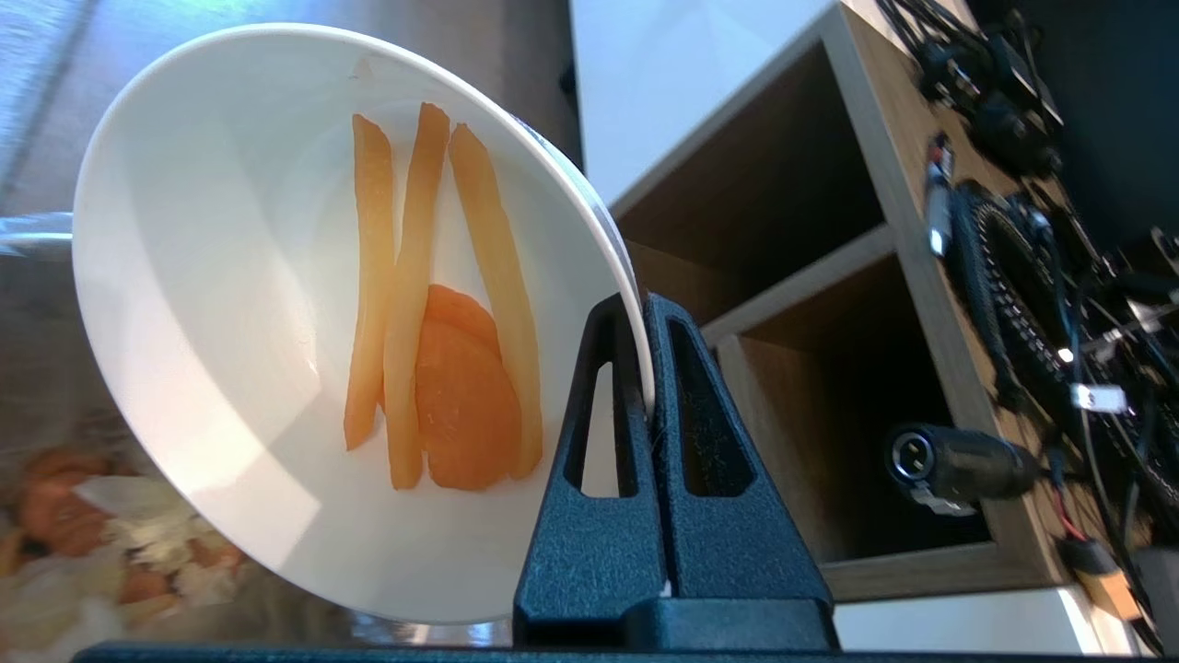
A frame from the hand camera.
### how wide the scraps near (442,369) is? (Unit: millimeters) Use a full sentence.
The width of the scraps near (442,369) is 24 millimeters.

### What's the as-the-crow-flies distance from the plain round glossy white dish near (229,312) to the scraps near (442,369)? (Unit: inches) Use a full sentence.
Going straight from the plain round glossy white dish near (229,312) to the scraps near (442,369) covers 2.0 inches.

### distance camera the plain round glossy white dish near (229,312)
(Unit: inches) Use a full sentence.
The distance from the camera to the plain round glossy white dish near (229,312) is 5.5 inches.

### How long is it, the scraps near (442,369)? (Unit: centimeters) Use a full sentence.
Tip to tip, the scraps near (442,369) measures about 5.2 centimeters.

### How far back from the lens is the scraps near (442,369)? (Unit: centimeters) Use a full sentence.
The scraps near (442,369) sits 14.5 centimeters from the camera.

